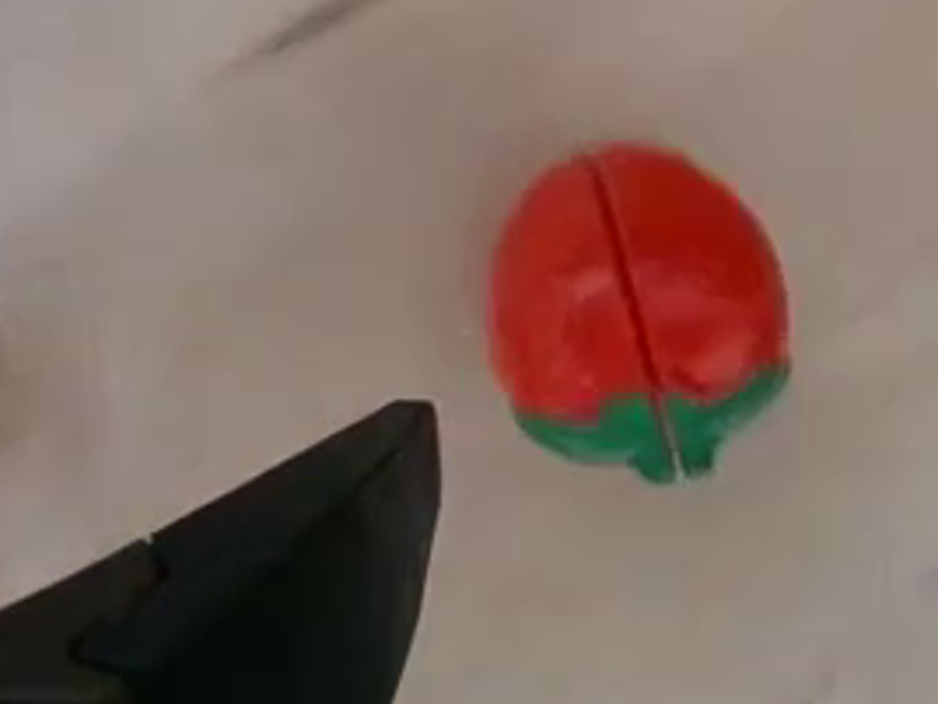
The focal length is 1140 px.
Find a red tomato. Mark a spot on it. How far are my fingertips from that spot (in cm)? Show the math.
Where the fingertips would meet: at (742, 447), depth ≈ 11.0 cm
Red tomato: at (635, 313), depth ≈ 14.0 cm
Forward = object depth − fingertip depth = 14.0 − 11.0 = 3.0 cm
Right of the fingertips ≈ -1.0 cm
Down from the fingertips ≈ -1.1 cm
Straight-line distance = √(forward² + right² + down²) = √(3.0² + (-1.0)² + (-1.1)²) = 3.3 cm
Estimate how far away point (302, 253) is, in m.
0.17
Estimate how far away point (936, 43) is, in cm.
18.7
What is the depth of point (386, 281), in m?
0.17
